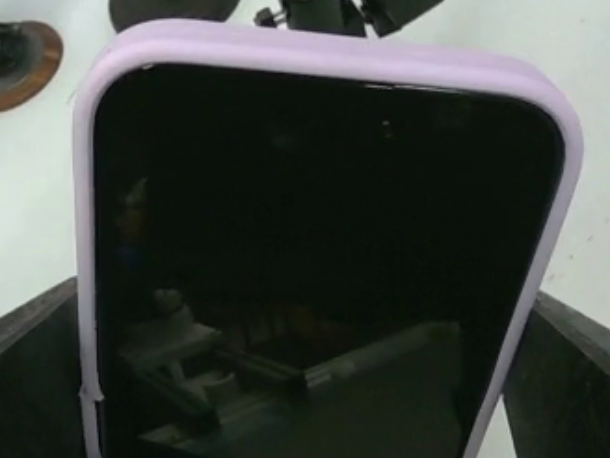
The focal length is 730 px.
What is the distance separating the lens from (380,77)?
3.80 inches

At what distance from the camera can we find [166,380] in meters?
0.125

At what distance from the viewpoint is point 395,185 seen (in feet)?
0.345

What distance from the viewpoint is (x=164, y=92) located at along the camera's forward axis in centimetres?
9.8

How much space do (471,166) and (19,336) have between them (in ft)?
0.238

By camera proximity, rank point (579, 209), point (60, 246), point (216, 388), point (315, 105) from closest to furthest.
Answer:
point (315, 105), point (216, 388), point (579, 209), point (60, 246)

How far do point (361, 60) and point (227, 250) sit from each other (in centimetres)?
3.5

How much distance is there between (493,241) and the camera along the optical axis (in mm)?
110

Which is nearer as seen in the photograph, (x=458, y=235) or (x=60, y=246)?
(x=458, y=235)

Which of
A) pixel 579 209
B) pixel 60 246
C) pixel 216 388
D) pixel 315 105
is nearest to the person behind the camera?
pixel 315 105

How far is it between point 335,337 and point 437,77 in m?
0.047

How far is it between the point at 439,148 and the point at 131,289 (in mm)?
53

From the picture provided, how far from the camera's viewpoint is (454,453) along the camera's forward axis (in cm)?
13.4

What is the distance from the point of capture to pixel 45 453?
121mm

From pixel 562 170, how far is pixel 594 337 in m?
0.026

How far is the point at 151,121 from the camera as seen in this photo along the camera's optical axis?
100mm

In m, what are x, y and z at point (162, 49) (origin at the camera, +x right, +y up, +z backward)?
(-0.019, 0.024, -0.096)

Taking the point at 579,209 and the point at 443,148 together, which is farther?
the point at 579,209

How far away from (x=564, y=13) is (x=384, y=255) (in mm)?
425

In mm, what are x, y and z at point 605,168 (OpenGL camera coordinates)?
(172, 35, -416)

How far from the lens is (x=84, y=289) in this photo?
0.116 metres

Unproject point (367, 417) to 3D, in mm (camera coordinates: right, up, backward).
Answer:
(11, -33, -130)

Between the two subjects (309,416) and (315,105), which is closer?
(315,105)
